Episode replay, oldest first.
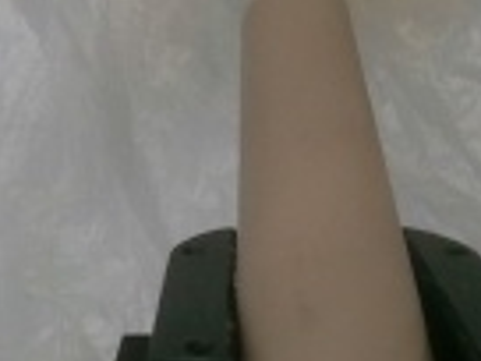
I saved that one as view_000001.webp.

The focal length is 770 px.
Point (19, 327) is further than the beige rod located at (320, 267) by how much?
0.080 m
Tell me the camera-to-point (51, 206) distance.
0.174 m
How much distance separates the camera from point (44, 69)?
0.190 m
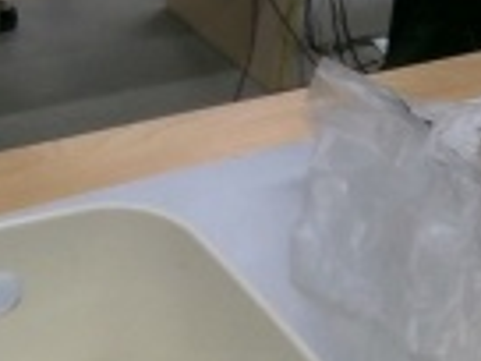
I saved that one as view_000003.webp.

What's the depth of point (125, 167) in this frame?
0.533 m
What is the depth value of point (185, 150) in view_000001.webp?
0.179 m
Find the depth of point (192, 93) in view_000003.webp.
1.845 m
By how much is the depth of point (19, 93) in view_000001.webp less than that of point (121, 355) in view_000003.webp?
0.152 m
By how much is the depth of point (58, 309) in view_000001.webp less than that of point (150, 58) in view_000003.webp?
1.818 m
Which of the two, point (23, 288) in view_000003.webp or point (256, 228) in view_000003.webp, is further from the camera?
point (256, 228) in view_000003.webp
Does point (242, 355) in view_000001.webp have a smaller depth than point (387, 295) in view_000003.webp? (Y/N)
Y
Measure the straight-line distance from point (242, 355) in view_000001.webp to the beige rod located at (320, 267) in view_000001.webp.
0.013 m
